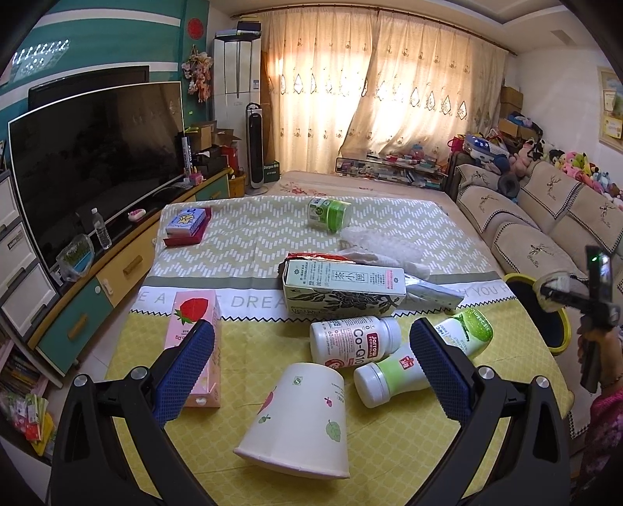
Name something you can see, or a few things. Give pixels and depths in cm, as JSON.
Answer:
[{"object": "table", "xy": [389, 436], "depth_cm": 15.6}]

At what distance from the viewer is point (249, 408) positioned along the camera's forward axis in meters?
0.177

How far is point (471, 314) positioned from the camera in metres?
0.200

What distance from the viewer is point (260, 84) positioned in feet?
6.982

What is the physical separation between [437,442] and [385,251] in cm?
26.0

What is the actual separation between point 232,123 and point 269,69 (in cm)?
88.3

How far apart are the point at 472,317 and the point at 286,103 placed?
2896mm

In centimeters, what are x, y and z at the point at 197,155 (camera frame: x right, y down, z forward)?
(-92.7, -83.6, 170.4)

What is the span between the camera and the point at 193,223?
384mm

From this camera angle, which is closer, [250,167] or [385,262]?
[385,262]

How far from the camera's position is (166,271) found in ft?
1.042

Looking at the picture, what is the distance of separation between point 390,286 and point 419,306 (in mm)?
102

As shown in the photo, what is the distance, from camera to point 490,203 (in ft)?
4.589

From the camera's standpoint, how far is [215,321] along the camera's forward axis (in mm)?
222

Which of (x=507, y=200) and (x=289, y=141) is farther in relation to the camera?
(x=289, y=141)

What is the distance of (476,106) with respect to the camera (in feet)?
6.202

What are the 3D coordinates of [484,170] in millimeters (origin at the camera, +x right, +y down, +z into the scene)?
(1646, -810, 1698)
